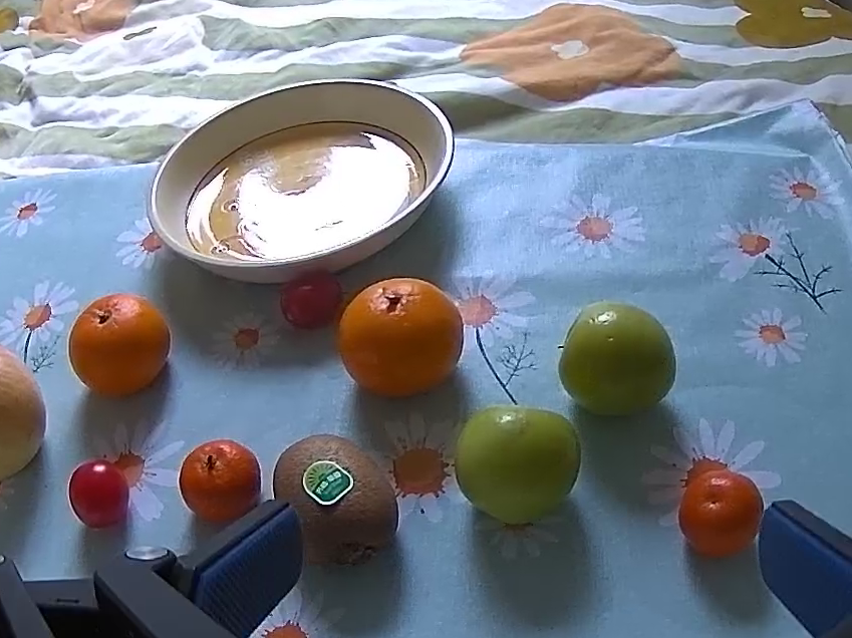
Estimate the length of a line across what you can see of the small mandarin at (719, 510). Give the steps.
True size ≈ 4.0 cm
Edges: (706, 558), (731, 468)
Size in the image = √((731 - 706)² + (558 - 468)²) = 93 px
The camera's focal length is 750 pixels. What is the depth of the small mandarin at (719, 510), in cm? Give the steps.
Depth = focal length · true size / size in the image = 750 · 4.0 / 93 = 32.3 cm
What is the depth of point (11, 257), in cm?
45.2
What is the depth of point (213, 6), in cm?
109.1
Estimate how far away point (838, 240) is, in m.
0.451
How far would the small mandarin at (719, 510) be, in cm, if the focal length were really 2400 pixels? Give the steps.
Depth = focal length · true size / size in the image = 2400 · 4.0 / 93 = 103.2 cm
